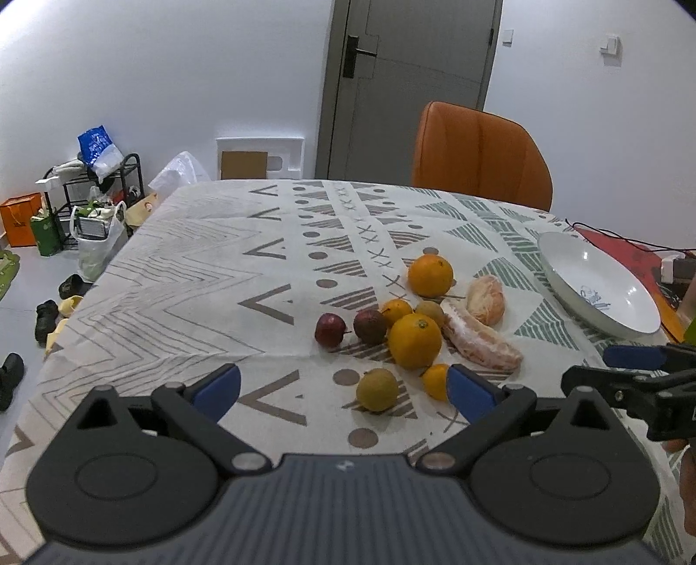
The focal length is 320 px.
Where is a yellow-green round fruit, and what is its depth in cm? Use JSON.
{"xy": [378, 389], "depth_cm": 18.4}
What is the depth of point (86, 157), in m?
1.13
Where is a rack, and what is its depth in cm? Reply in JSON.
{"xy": [126, 167], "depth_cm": 132.9}
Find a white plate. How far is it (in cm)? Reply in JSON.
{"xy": [588, 279], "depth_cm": 35.6}
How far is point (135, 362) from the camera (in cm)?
18.8
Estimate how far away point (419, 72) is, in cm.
134.7
